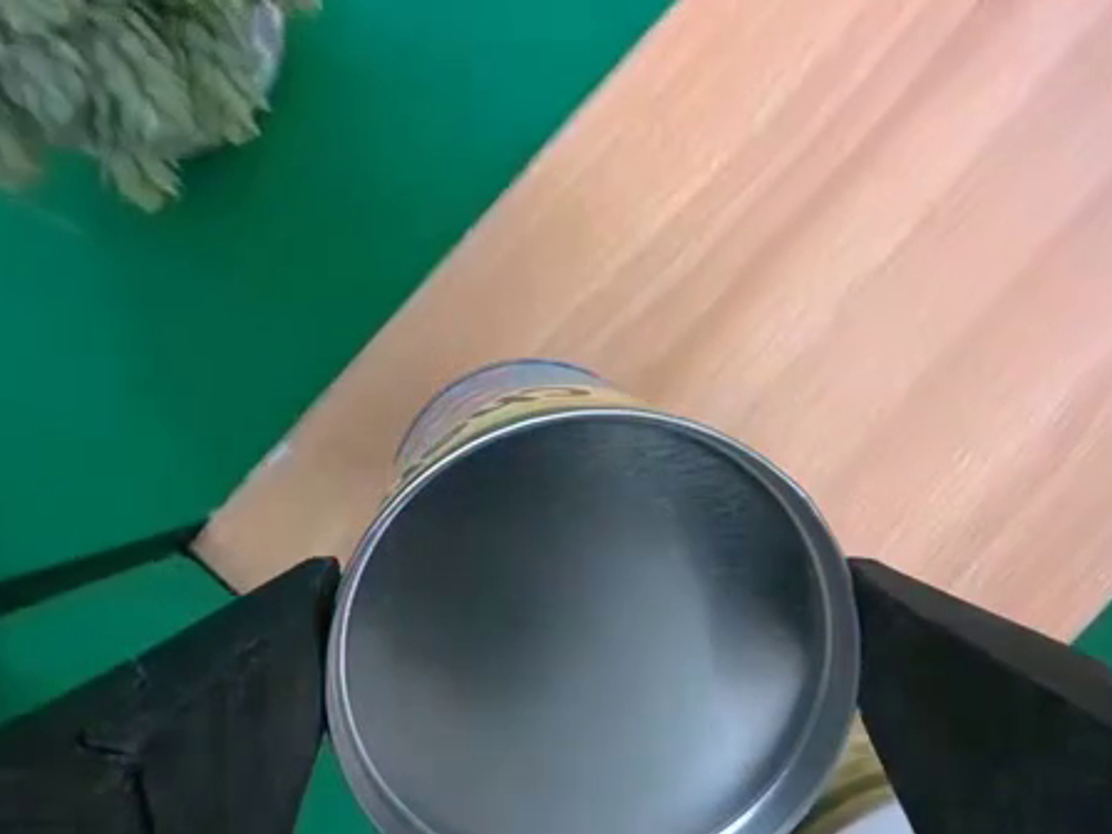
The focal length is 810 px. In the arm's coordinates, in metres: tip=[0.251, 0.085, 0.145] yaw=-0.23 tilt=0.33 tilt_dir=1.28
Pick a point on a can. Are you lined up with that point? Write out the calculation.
Can: pixel (596, 629)
Going straight down, the gripper lands at: (592, 593)
Gap right in the picture ≈ 0.000 m
Gap up in the picture ≈ -0.003 m
Picture right, in the arm's axes = (cos(yaw), sin(yaw)) = (cos(-0.23), sin(-0.23)) = (0.974, -0.228)
Picture up, in the arm's axes = (-sin(yaw), cos(yaw)) = (0.228, 0.974)
Move = gap right × picture right + gap up × picture up = 0.000 × (0.974, -0.228) + (-0.003) × (0.228, 0.974) = (-0.001, -0.003) m
Goal = tip + move = (0.251, 0.085) + (-0.001, -0.003) = (0.250, 0.082) m
Distance to move = √((-0.001)² + (-0.003)²) = 0.003 m
Lined up (within 0.02 m)? 0.003 < 0.02, so yes
